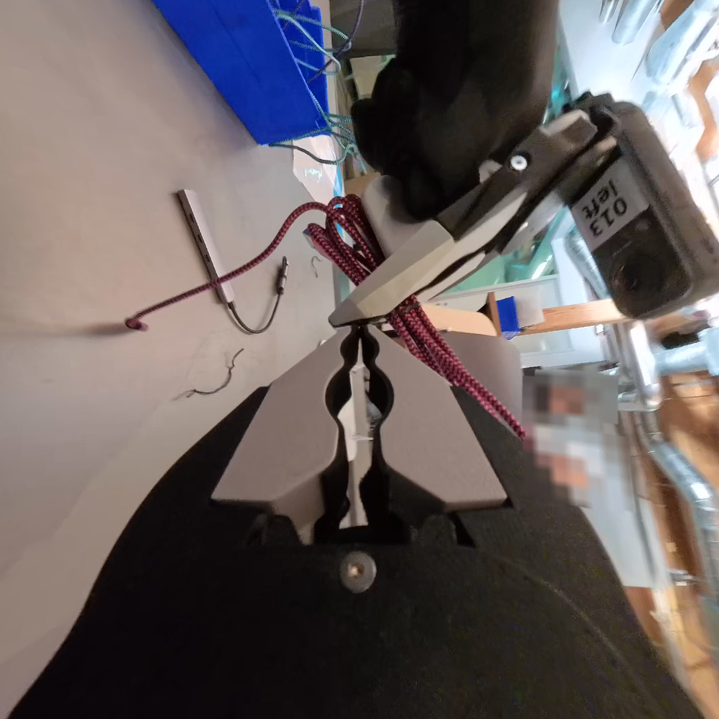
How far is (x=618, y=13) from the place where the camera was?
113.26 inches

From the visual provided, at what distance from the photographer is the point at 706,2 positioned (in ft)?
6.625

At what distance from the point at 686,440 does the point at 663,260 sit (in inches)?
182.29

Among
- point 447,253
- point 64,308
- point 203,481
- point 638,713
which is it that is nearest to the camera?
point 638,713

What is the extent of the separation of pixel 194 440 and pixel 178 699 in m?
0.257

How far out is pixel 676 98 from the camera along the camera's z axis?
2353mm

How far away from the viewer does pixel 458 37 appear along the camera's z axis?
0.140m

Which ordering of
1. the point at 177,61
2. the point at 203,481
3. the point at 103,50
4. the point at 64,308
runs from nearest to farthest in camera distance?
1. the point at 203,481
2. the point at 64,308
3. the point at 103,50
4. the point at 177,61

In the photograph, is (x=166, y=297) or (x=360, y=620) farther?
(x=166, y=297)

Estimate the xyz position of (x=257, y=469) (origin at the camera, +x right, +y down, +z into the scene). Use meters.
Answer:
(-0.023, 0.025, 0.070)

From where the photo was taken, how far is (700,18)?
2071 mm

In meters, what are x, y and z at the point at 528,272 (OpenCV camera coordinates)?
(2.448, -1.247, 4.459)

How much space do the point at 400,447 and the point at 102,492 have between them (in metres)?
0.214

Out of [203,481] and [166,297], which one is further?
[166,297]

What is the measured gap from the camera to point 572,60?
2.967 m

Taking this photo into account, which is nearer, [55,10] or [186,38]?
[55,10]

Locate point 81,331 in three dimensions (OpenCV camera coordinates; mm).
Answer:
(-172, -17, 192)

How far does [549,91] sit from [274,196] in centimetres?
39.4

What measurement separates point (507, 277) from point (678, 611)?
4.209m

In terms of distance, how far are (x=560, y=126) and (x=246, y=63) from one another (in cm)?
35.3

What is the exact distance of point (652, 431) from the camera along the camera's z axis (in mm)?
2986

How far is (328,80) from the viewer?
2.912 feet

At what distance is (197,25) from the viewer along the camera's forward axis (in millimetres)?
292
